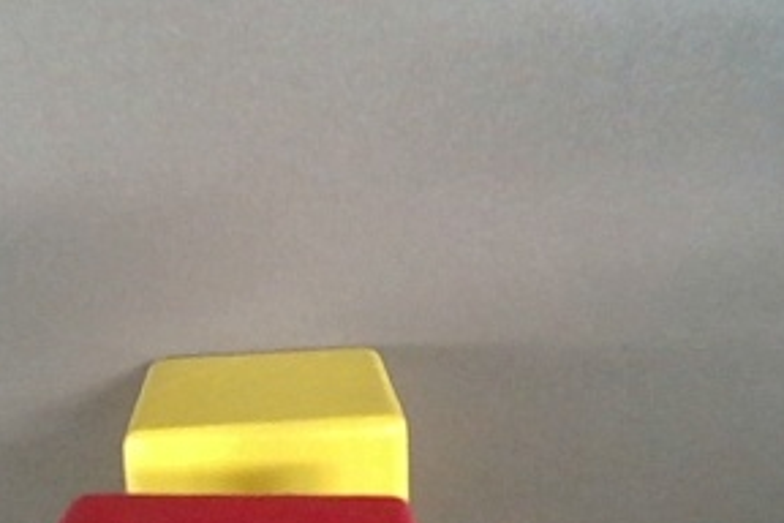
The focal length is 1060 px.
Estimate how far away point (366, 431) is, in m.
0.187
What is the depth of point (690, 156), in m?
0.225
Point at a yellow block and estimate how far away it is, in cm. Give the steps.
Pixel: (287, 420)
Opposite edges: (132, 418), (404, 423)
Size in pixels = √((404 - 132)² + (423 - 418)²) = 272 px
Actual size ≈ 5.0 cm
Distance = focal length · actual size / size in pixels = 1060 · 5.0 / 272 = 19.5 cm
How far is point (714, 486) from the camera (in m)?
0.245
